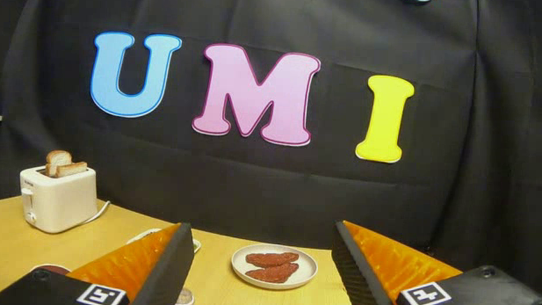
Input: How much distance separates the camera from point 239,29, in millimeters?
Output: Its depth is about 793 mm.
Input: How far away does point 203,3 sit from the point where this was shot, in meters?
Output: The camera is 0.787 m from point 203,3.
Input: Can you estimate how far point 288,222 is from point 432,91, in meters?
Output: Approximately 0.650 m.
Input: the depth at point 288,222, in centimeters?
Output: Somewhere near 84.5 cm.
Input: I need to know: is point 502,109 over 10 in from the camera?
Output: Yes
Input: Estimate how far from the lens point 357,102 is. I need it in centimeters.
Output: Looks like 81.1 cm.
